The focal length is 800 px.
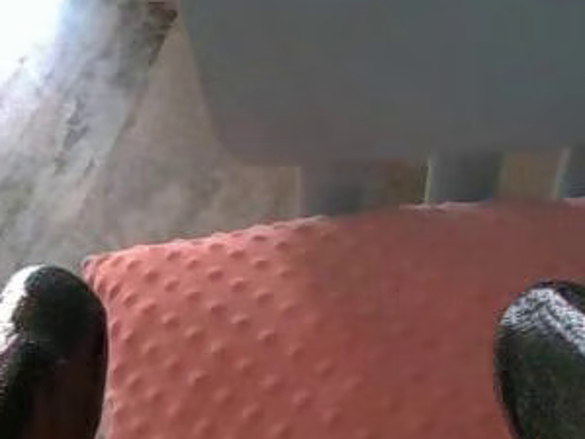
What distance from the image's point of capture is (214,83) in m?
0.480

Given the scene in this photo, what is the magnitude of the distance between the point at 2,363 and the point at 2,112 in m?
1.301

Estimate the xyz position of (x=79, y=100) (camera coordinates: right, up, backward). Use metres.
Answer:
(-0.349, 0.193, -1.297)

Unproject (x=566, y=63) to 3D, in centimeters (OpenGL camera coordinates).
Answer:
(16.4, 9.2, -49.0)

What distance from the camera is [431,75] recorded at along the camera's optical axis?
488mm

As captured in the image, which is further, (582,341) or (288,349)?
(288,349)

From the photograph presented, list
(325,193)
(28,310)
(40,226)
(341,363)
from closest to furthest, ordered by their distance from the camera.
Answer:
1. (28,310)
2. (341,363)
3. (325,193)
4. (40,226)

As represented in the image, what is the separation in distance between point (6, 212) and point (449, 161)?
0.794 m

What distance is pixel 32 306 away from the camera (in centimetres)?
8.7

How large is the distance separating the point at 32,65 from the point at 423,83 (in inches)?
40.61

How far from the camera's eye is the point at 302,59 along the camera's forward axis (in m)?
0.473

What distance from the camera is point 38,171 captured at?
3.923 ft

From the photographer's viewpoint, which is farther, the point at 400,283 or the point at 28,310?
the point at 400,283

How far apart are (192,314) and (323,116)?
147 millimetres

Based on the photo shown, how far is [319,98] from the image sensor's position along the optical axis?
19.41 inches

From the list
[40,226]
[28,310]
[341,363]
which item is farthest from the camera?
[40,226]

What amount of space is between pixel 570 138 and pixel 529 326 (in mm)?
464

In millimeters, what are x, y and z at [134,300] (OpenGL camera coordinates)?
(-100, -52, -496)

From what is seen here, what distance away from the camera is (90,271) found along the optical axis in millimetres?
545

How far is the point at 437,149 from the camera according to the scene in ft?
1.734

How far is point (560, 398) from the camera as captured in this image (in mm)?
89

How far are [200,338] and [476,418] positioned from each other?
0.525 feet

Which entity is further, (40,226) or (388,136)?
(40,226)
